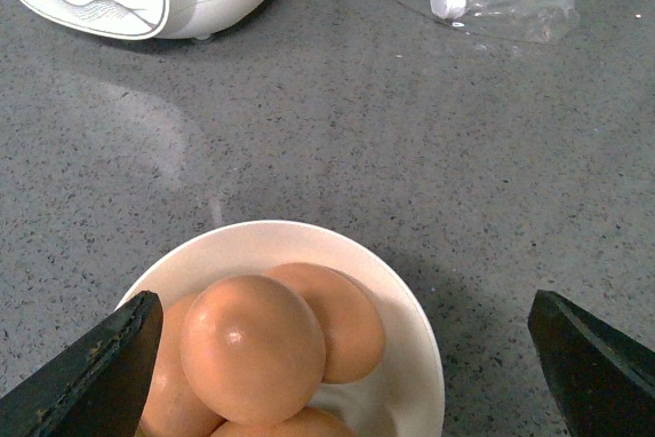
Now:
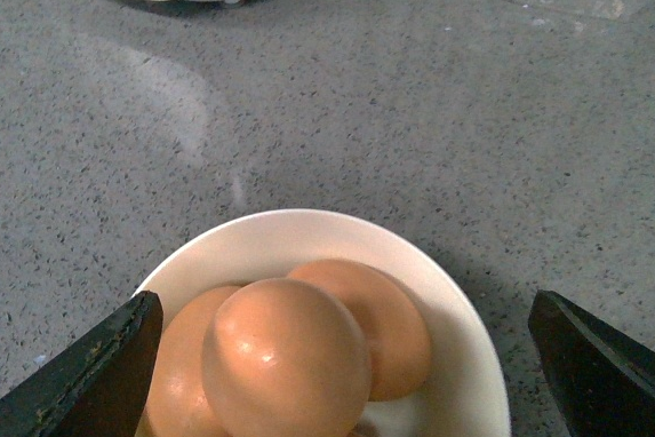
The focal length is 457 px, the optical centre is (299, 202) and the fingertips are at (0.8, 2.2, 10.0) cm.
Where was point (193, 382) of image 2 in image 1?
[176, 370]
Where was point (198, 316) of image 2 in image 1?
[179, 316]
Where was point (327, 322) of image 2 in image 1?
[284, 307]
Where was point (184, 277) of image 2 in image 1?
[165, 285]
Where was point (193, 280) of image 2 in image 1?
[174, 287]
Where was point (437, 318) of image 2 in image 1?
[387, 310]
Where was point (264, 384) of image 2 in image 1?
[233, 360]
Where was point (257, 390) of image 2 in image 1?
[228, 365]
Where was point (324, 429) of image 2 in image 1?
[285, 397]
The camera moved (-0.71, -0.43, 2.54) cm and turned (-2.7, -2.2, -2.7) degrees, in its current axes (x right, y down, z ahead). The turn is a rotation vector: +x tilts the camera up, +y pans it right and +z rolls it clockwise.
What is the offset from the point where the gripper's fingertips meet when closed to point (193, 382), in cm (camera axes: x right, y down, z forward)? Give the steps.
Same point in image 1: (176, 370)
Lens distortion: small
Corrected for the turn = (176, 370) rotated by (2.7, 2.2, 2.7) degrees = (189, 339)
Parallax in y = 339 - 382 = -43 px
Pixels from centre = 339 - 202 = 137 px
Depth = (focal length * move down - pixels from centre * move ahead) / parallax = (457 * (-0.43) - 137 * 2.54) / (-43) = (-196.51 - 347.98) / (-43) = -544.49 / (-43) = 12.7 cm
Right of the camera = (x - centre x) * depth / focal length = (193 - 299) * 12.7 / 457 = -2.9 cm
Down from the camera = (y - centre y) * depth / focal length = (382 - 202) * 12.7 / 457 = 5.0 cm
Offset = (right, down, depth) - fingertips = (-2.9, 5.0, 12.7) - (0.8, 2.2, 10.0) = (-3.7, 2.8, 2.7) cm
Would closing now pinch that exact spot? no
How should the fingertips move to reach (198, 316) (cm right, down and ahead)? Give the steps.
Same point in image 1: (179, 316)
Lens distortion: small
Corrected for the turn = (179, 316) rotated by (2.7, 2.2, 2.7) degrees = (194, 287)
Parallax in y = 287 - 316 = -29 px
Pixels from centre = 287 - 202 = 85 px
Depth = (focal length * move down - pixels from centre * move ahead) / parallax = (457 * (-0.43) - 85 * 2.54) / (-29) = (-196.51 - 215.9) / (-29) = -412.41 / (-29) = 14.2 cm
Right of the camera = (x - centre x) * depth / focal length = (198 - 299) * 14.2 / 457 = -3.1 cm
Down from the camera = (y - centre y) * depth / focal length = (316 - 202) * 14.2 / 457 = 3.5 cm
Offset = (right, down, depth) - fingertips = (-3.1, 3.5, 14.2) - (0.8, 2.2, 10.0) = (-3.9, 1.3, 4.2) cm
Would closing now pinch that exact spot? no
